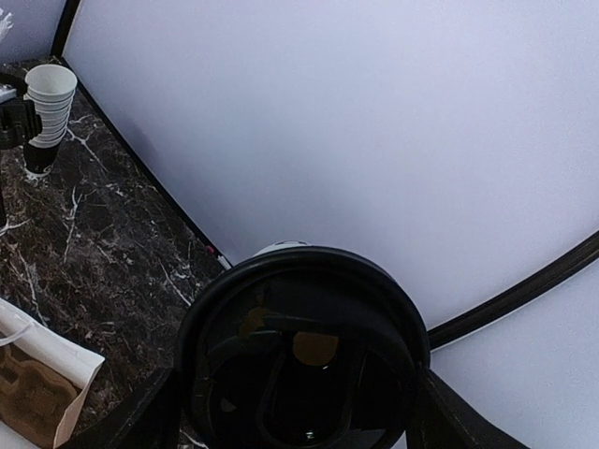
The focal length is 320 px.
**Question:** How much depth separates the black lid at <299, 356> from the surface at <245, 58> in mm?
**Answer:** 425 millimetres

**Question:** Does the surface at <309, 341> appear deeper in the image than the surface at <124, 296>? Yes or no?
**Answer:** no

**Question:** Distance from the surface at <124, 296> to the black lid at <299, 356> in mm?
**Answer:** 511 millimetres

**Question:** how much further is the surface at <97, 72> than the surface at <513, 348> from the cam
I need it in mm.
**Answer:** 170 millimetres

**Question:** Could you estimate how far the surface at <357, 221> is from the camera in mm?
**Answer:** 560 millimetres

